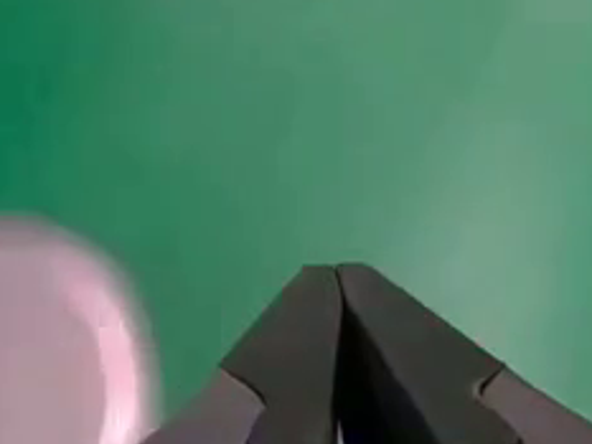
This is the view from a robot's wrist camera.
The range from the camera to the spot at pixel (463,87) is 24 centimetres.
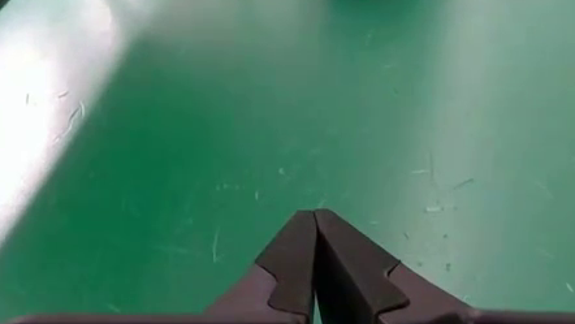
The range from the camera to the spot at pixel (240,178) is 23 centimetres.
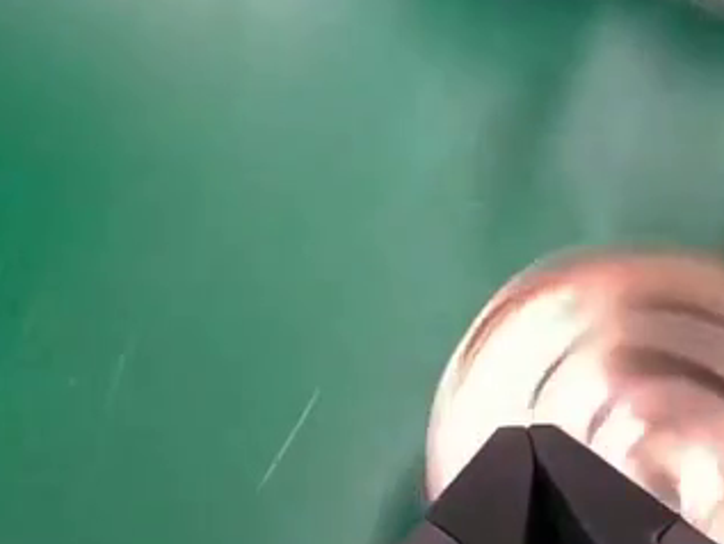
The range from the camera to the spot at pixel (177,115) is 21 centimetres.
